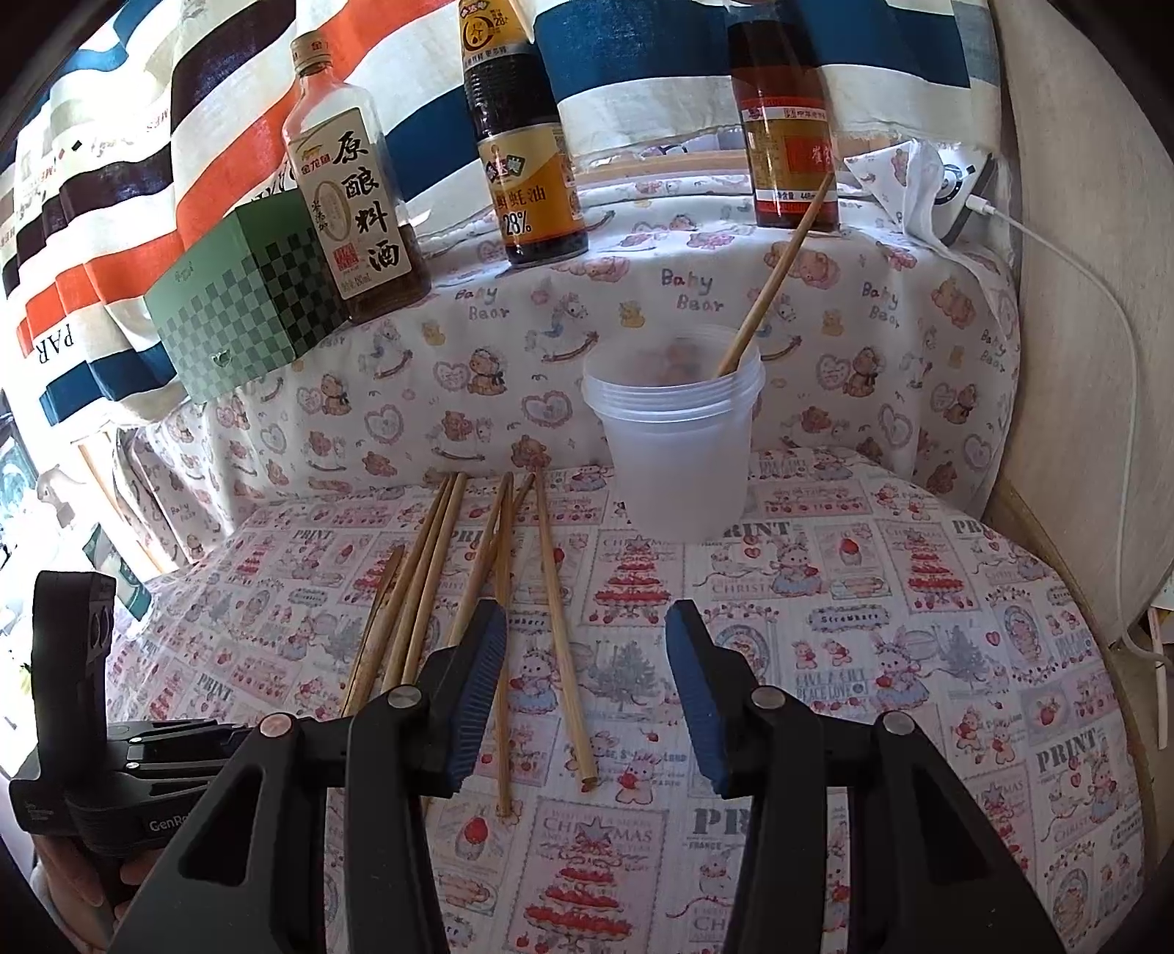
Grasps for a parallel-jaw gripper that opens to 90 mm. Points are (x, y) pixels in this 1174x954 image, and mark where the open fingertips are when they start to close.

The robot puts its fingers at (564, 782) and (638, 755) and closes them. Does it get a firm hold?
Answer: No

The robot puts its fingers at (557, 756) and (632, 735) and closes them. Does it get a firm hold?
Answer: No

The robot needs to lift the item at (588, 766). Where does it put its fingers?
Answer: [[531, 627], [591, 608]]

